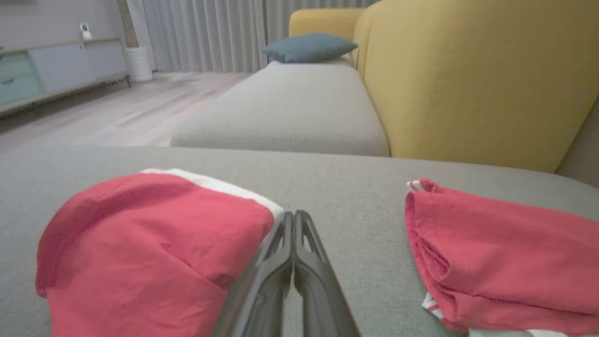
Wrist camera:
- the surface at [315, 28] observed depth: 269.6 centimeters.
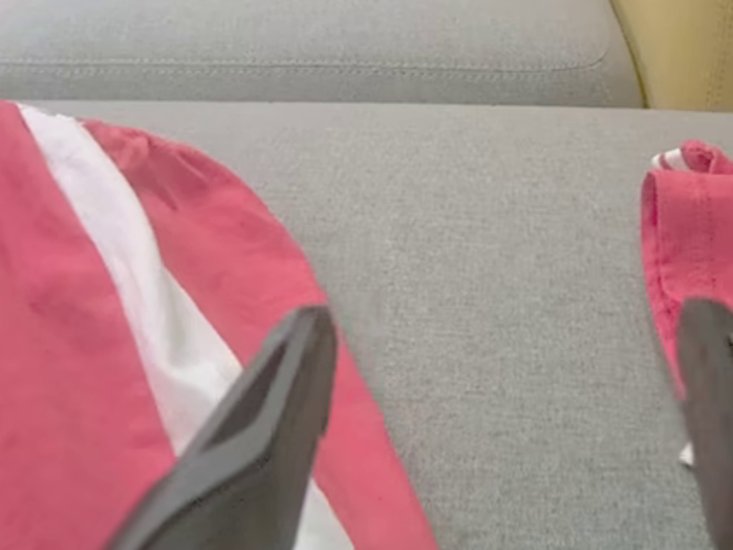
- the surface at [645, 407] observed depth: 24.4 centimeters.
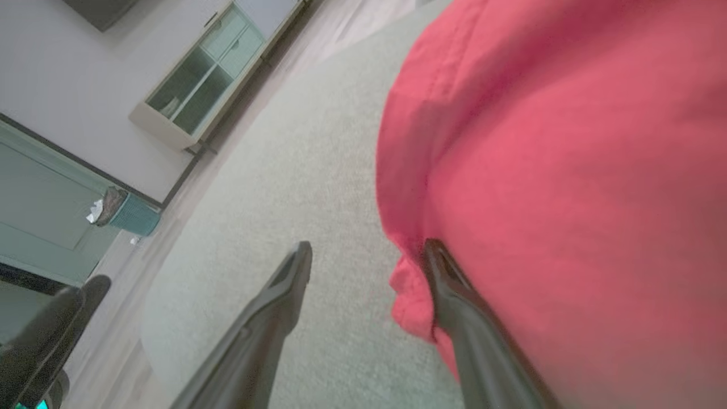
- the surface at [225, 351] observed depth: 6.3 centimeters.
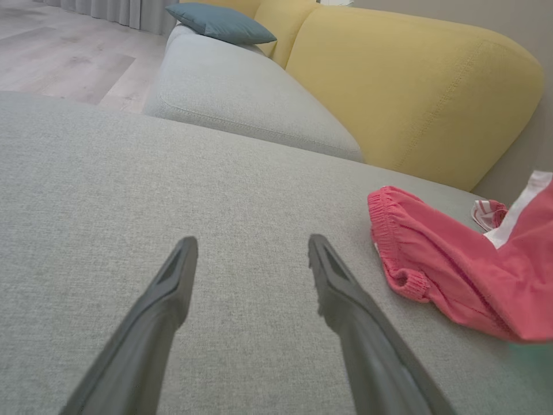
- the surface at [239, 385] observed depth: 15.7 centimeters.
